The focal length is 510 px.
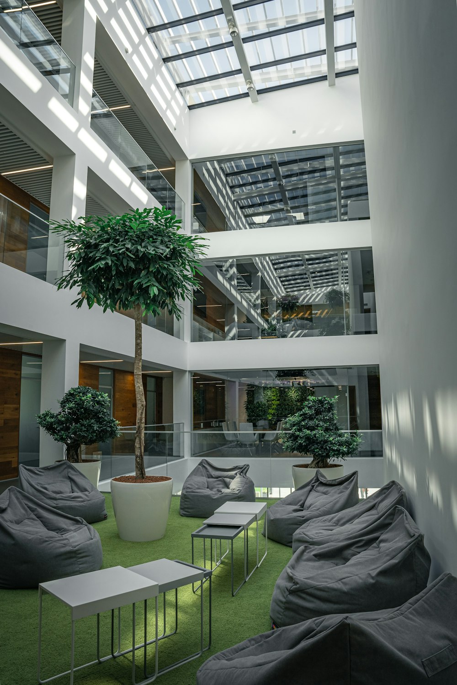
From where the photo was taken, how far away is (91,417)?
26.0 ft

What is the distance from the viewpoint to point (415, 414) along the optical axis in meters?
4.77

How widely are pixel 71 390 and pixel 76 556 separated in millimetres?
3973

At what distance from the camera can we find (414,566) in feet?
10.5

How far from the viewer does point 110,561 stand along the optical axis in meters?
5.28

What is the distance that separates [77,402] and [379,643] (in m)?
6.72

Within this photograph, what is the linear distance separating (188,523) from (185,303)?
8.30m

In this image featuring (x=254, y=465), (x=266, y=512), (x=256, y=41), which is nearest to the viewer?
(x=266, y=512)

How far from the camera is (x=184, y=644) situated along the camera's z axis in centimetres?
332

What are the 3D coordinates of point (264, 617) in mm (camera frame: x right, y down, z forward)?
(270, 2050, 3768)

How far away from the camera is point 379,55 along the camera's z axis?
621 centimetres

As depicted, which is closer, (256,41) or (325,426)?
(325,426)

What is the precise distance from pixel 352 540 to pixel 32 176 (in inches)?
406

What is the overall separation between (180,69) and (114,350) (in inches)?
341

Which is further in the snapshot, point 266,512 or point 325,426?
point 325,426

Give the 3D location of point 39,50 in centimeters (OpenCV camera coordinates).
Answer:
(-306, -474, 820)

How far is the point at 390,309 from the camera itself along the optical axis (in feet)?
21.8

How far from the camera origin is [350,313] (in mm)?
13680

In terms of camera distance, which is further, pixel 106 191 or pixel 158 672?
pixel 106 191

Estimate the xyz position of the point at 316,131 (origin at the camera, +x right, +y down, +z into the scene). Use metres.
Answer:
(2.50, -5.96, 14.31)

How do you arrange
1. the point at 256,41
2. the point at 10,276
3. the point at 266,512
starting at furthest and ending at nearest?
the point at 256,41
the point at 10,276
the point at 266,512

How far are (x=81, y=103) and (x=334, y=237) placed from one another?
748 centimetres

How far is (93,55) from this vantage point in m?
10.0
